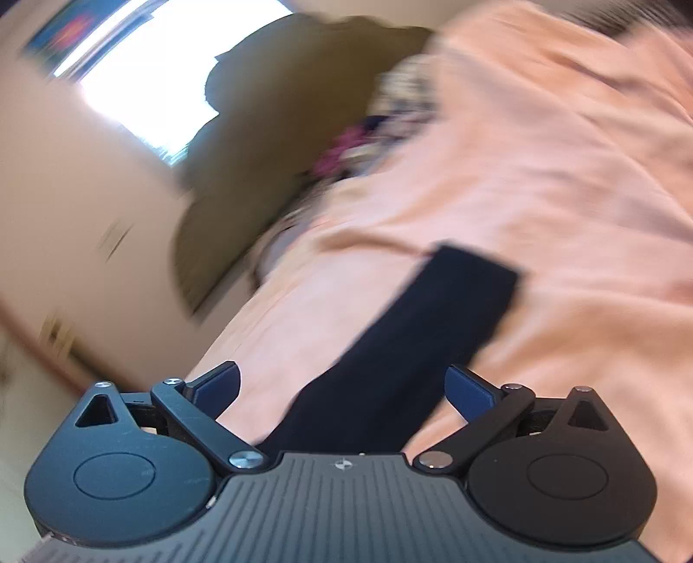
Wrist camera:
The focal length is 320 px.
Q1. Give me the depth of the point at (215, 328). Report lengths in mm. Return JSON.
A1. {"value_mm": 1437}

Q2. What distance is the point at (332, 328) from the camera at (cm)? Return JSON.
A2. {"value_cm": 30.2}

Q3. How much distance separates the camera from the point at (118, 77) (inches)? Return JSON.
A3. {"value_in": 39.5}

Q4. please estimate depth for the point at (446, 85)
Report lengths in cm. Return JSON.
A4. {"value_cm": 38.0}

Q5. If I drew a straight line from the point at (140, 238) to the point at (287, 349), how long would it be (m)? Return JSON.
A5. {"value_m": 1.276}

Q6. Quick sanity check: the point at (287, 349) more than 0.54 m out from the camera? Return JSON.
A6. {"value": false}

